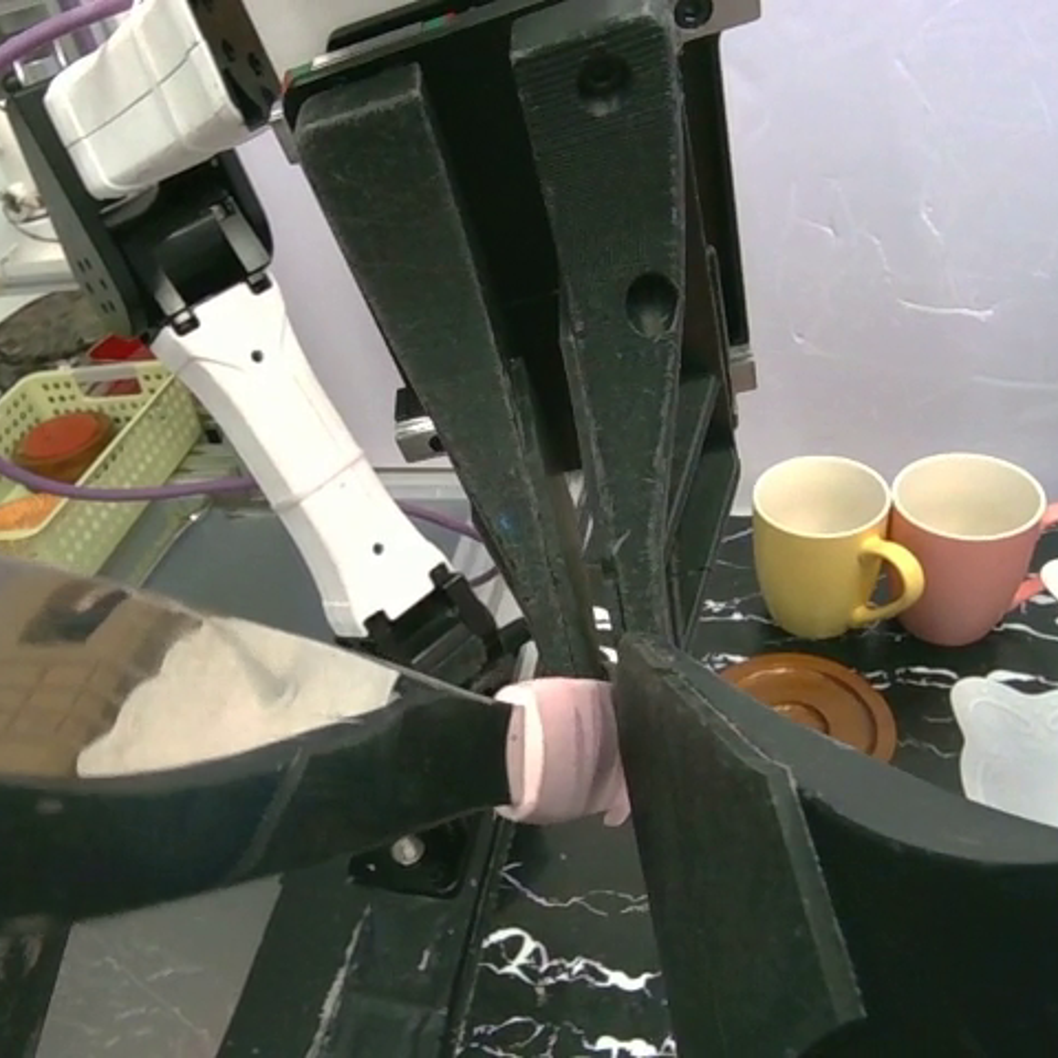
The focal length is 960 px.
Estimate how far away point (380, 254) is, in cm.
15.0
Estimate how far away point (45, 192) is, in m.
0.454
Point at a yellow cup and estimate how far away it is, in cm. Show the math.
Position in the image: (823, 538)
Edge pixels: (799, 456), (856, 627)
Apparent size = √((856 − 799)² + (627 − 456)²) = 180 px
Real size ≈ 11.6 cm
Distance = focal length × real size / apparent size = 960 × 11.6 / 180 = 61.9 cm
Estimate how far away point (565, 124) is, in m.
0.136
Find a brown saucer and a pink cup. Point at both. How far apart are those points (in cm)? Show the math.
Brown saucer: at (810, 695), depth ≈ 56.5 cm
Pink cup: at (968, 538), depth ≈ 53.9 cm
Difference in the image plane ≈ 12.3 cm
Depth difference = 56.5 − 53.9 = 2.6 cm
Straight-line distance = √(difference in the image plane² + depth difference²) = √(12.3² + 2.6²) = 12.6 cm
